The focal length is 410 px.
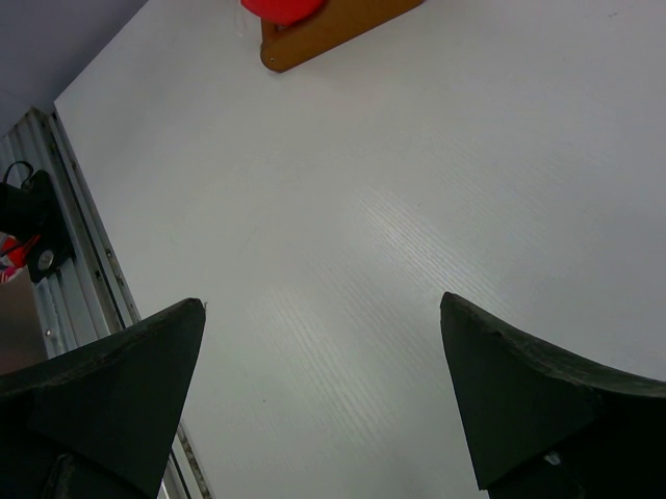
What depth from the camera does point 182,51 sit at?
58.6 cm

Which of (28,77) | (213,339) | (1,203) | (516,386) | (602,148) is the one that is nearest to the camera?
(516,386)

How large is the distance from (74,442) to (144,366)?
28mm

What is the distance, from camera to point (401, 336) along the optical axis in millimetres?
312

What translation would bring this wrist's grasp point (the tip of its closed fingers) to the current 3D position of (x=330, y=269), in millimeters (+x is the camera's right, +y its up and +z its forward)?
(1, 4, 209)

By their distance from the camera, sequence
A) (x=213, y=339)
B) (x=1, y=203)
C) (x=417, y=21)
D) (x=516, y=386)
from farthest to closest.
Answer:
(x=1, y=203) → (x=417, y=21) → (x=213, y=339) → (x=516, y=386)

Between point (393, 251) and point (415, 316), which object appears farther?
point (393, 251)

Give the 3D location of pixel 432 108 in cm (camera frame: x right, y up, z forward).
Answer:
(8.8, 13.1, 37.2)

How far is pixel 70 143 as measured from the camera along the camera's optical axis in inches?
25.08

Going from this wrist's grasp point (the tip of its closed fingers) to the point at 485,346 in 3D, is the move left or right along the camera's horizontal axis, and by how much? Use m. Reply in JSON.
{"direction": "right", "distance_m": 0.043}

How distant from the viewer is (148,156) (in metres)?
0.53

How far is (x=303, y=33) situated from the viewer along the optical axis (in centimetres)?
43.0

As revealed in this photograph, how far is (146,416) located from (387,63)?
39.9cm

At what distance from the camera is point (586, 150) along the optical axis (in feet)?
0.99

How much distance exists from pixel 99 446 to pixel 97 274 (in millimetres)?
481

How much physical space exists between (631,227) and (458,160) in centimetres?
13.3

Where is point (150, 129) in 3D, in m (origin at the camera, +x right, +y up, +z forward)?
(-0.249, 0.166, 0.551)

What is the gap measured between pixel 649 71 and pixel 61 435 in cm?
40.2

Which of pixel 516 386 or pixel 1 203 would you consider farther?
pixel 1 203

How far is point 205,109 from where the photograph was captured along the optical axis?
513 millimetres

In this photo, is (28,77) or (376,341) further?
(28,77)

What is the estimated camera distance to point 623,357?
0.25m

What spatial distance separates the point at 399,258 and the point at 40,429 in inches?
11.29

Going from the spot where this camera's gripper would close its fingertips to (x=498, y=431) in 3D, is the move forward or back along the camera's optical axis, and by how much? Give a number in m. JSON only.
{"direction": "back", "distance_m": 0.053}

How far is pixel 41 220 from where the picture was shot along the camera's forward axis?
0.56 m

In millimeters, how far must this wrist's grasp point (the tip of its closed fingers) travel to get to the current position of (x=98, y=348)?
74

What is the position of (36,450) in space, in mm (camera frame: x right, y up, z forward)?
(-49, -33, 67)
